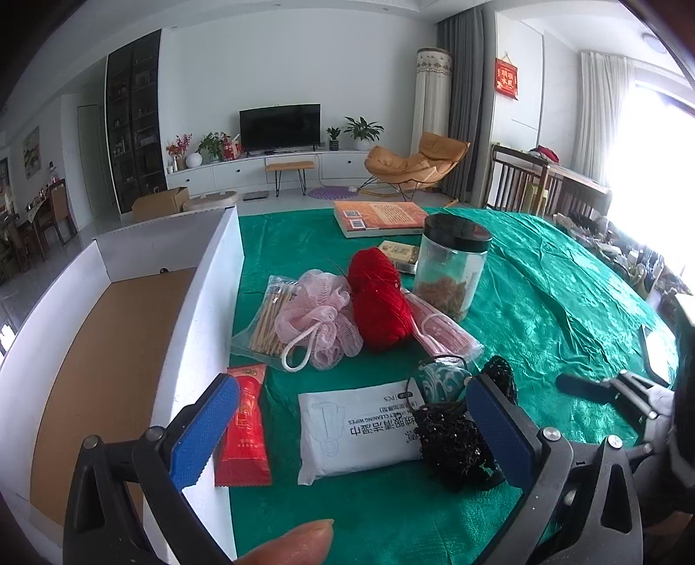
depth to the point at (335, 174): 2631mm
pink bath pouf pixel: (319, 322)
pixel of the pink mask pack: (443, 333)
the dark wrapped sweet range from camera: dark wrapped sweet not visible
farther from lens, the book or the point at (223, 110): the point at (223, 110)
